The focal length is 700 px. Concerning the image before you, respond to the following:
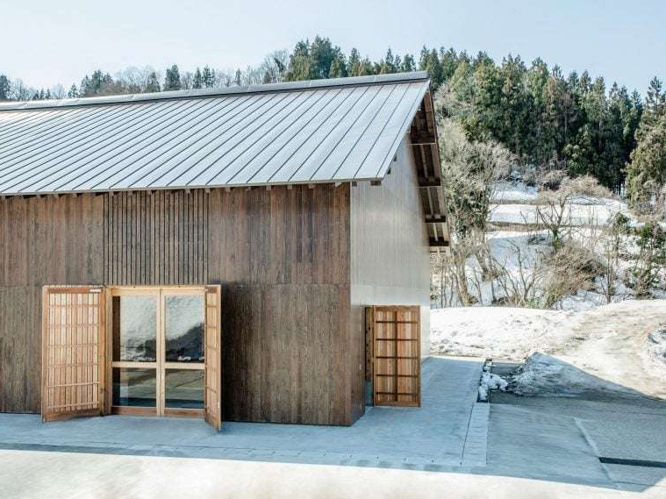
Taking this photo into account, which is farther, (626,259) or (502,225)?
(502,225)

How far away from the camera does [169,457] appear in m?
7.49

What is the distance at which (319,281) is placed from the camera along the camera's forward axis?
9.40 metres

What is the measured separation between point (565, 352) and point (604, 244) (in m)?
16.4

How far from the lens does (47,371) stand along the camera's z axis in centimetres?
956

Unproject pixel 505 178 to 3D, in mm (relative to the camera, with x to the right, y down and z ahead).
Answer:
(9316, -3832, 37684)

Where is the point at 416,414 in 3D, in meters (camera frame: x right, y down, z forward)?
(1.23, 2.44, 10.31)

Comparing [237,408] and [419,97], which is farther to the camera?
[419,97]

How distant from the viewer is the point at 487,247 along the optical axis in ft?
107

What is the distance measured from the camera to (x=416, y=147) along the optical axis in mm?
15362

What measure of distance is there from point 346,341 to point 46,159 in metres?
5.86

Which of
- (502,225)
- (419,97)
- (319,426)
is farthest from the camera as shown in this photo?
(502,225)

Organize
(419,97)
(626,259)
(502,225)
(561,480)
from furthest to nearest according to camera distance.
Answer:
(502,225) > (626,259) > (419,97) > (561,480)

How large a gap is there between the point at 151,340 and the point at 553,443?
5.53m

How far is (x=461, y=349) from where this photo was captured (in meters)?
20.7

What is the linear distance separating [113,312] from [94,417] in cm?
150

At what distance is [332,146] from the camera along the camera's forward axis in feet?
32.7

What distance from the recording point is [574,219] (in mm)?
34019

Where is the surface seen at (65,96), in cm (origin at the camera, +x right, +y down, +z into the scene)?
(-2312, -1327, 6003)

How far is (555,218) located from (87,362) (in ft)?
99.3

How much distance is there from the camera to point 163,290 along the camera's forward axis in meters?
9.92

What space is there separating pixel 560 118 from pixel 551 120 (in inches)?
36.1

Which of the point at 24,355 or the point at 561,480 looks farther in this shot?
the point at 24,355
